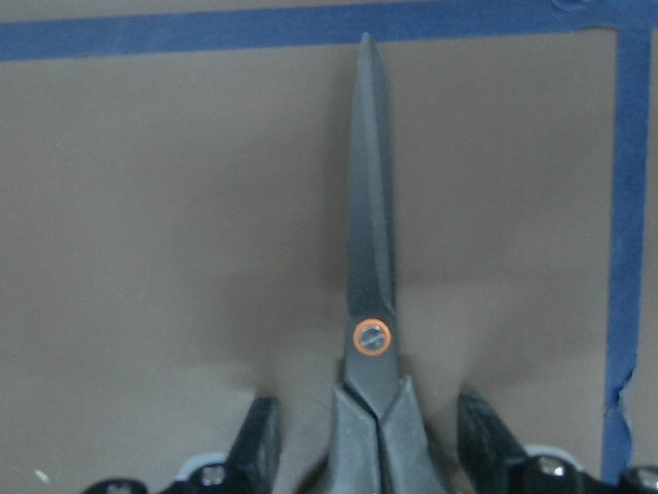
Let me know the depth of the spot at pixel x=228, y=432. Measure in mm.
149 mm
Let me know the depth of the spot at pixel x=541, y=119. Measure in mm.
135 mm
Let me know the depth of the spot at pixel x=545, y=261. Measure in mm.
141 mm
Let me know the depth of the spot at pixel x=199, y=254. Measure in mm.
141 mm
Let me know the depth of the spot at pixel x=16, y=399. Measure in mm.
147 mm
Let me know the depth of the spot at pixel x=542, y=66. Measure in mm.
133 mm
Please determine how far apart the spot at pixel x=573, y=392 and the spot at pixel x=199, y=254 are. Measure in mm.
122 mm
